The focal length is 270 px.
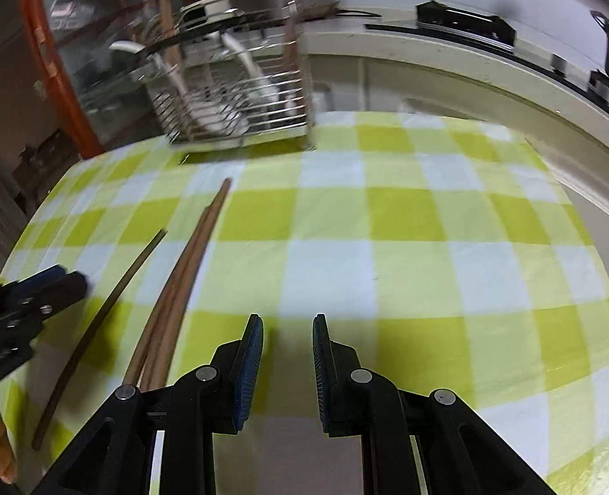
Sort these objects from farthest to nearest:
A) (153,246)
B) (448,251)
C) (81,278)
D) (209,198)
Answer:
(209,198), (153,246), (448,251), (81,278)

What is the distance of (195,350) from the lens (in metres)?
0.14

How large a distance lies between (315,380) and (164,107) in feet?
0.91

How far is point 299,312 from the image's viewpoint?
15.6 cm

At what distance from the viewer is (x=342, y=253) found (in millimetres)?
179

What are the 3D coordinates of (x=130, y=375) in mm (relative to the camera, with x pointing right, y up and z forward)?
(-111, -81, 133)

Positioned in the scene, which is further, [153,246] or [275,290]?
[153,246]

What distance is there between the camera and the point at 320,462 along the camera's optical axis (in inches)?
3.98

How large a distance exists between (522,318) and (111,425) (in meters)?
0.21

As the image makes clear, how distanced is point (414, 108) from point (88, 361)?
51.1cm

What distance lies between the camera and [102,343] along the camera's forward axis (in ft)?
0.49

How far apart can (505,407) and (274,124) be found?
0.28 meters

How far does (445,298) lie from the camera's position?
0.15 m

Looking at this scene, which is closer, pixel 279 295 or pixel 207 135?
pixel 279 295

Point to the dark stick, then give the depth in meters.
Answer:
(89, 333), 0.156 meters

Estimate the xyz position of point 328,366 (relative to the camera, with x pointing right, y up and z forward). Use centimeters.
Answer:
(0.8, -4.0, 8.4)

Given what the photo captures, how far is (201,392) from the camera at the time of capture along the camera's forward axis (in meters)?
0.07

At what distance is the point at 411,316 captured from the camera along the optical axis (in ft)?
0.48
